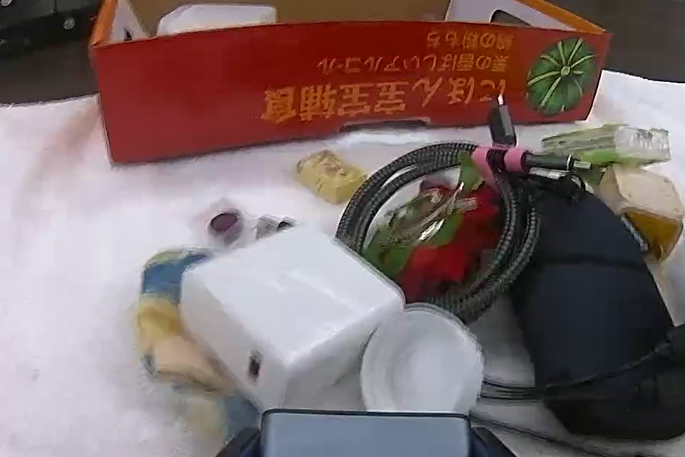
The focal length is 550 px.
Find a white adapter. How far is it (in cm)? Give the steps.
Location: (289, 309)
Opposite edges: (238, 248), (349, 371)
Size in the image = sqrt((349 - 238)^2 + (371 - 248)^2) = 166 px
Actual size: about 5.5 cm
Distance = focal length * actual size / size in the image = 550 * 5.5 / 166 = 18.2 cm
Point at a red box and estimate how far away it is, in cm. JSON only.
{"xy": [367, 43], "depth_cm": 26.2}
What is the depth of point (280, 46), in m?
0.25
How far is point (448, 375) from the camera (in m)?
0.17
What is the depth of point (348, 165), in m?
0.28
